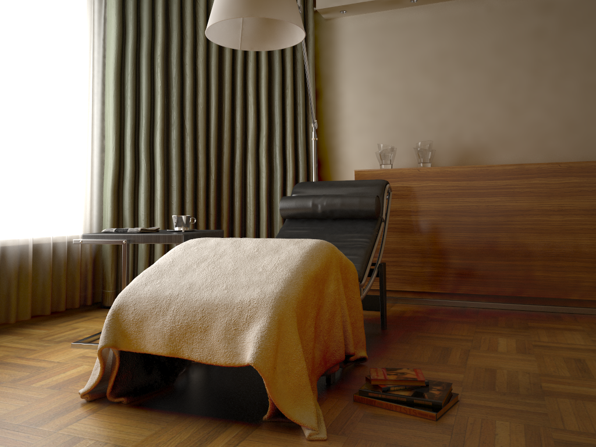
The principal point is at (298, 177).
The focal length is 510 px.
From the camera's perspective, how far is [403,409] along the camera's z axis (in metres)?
1.57

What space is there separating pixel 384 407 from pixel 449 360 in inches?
24.3

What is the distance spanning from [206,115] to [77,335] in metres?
1.72

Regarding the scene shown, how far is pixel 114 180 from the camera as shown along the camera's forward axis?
10.9ft

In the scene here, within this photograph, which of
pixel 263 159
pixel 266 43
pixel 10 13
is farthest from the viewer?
pixel 263 159

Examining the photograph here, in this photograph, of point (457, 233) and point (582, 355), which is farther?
point (457, 233)

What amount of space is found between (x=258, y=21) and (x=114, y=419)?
182 cm

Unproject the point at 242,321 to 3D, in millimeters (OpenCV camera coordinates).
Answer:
(-161, 418, 1488)

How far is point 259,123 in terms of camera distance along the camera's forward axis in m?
3.82

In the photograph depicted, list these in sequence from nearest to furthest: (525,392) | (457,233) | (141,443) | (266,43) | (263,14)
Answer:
1. (141,443)
2. (525,392)
3. (263,14)
4. (266,43)
5. (457,233)

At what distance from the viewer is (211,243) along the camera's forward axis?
1.96 metres

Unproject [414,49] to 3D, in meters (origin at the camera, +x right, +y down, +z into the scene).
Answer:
(0.89, -0.97, 3.90)

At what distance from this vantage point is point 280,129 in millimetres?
3815

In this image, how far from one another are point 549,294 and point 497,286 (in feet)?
0.96

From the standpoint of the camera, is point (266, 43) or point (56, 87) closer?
point (266, 43)

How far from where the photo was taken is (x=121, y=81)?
3.45 metres

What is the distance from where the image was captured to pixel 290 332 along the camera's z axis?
1486 mm

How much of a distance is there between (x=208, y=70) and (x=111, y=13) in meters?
0.72

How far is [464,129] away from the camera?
147 inches

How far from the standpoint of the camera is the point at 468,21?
3.77 metres

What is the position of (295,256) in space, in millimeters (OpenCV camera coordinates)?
(-9, 269, 1732)

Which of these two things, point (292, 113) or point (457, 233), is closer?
point (457, 233)

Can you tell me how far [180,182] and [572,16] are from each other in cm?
290
